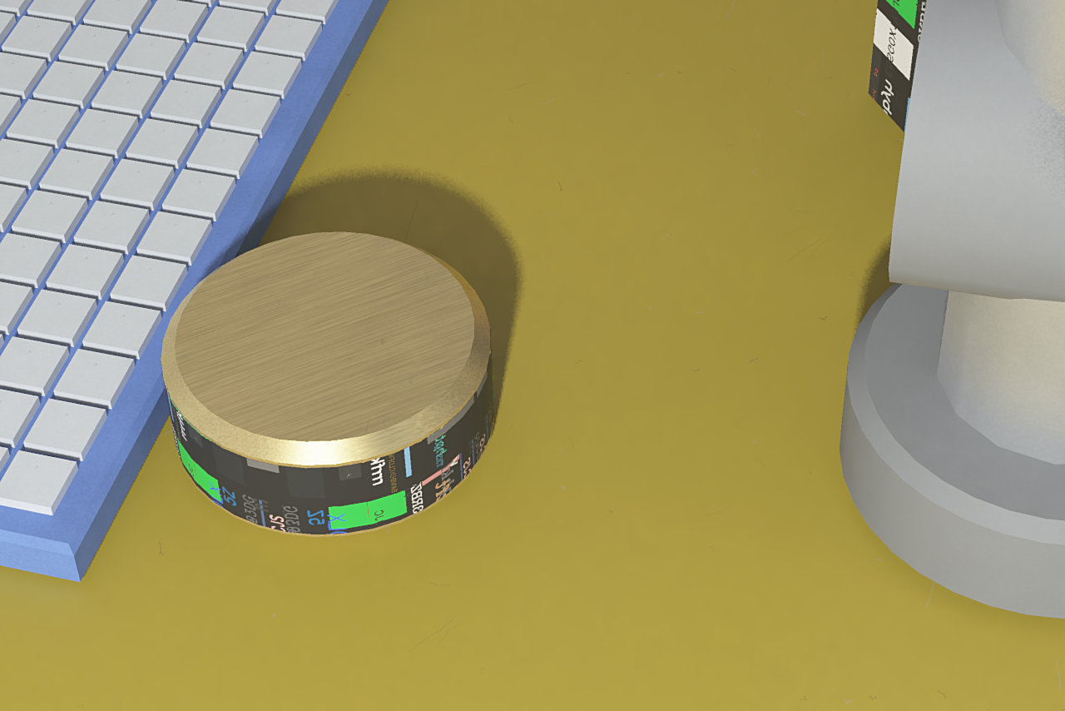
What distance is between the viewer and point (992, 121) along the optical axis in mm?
490

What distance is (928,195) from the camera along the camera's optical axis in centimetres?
49.8

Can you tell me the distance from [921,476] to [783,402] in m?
0.07

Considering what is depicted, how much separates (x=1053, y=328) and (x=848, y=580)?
89mm

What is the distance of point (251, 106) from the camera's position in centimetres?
68.9

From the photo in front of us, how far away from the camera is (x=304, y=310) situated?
0.60 meters

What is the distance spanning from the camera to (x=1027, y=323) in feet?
1.74

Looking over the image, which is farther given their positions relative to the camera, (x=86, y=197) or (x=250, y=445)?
(x=86, y=197)

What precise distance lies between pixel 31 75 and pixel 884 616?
0.31 m

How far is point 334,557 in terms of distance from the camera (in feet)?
1.93

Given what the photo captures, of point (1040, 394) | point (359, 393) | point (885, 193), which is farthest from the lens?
point (885, 193)

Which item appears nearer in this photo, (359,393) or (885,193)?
(359,393)

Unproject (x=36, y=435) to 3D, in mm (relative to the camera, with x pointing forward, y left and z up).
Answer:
(595, 128, -21)

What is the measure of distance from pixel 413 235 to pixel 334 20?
90mm

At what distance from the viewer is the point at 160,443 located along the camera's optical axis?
0.62m

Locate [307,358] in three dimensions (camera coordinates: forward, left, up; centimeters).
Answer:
(58.8, 5.7, -0.1)

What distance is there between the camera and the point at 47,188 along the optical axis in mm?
667

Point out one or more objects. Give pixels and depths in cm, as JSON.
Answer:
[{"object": "can", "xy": [329, 383], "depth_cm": 58.1}]
